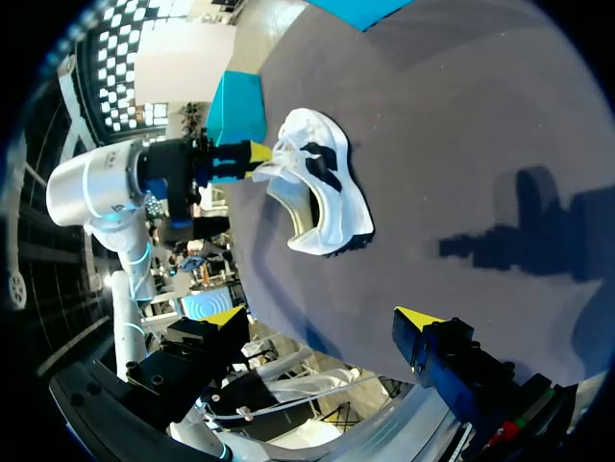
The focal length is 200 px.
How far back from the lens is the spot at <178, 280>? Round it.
184 inches
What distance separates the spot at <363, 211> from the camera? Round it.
12 inches
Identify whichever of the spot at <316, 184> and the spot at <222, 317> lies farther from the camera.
the spot at <316, 184>
